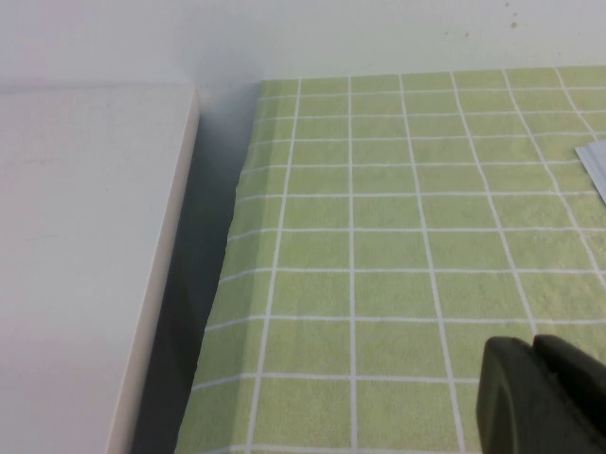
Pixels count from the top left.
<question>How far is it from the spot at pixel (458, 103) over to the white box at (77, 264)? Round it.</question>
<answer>It's about 35 cm.</answer>
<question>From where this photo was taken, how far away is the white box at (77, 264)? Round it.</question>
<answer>Looks like 39 cm.</answer>
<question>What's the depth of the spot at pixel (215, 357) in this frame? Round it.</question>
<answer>Depth: 31 cm.</answer>
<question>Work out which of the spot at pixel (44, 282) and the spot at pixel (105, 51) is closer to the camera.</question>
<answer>The spot at pixel (44, 282) is the nearer one.</answer>
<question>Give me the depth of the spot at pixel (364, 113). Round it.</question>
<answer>51 cm.</answer>
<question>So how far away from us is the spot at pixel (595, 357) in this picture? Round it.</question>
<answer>30 cm from the camera.</answer>
